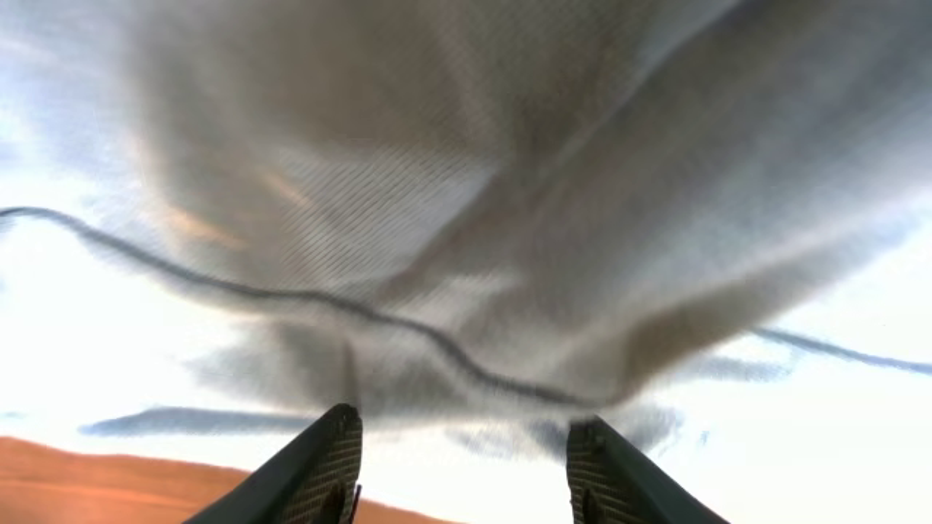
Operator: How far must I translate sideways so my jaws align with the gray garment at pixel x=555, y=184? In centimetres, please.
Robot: Right: 1.4 cm
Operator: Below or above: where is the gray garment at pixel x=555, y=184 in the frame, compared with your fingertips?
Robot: Above
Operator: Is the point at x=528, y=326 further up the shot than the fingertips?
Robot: Yes
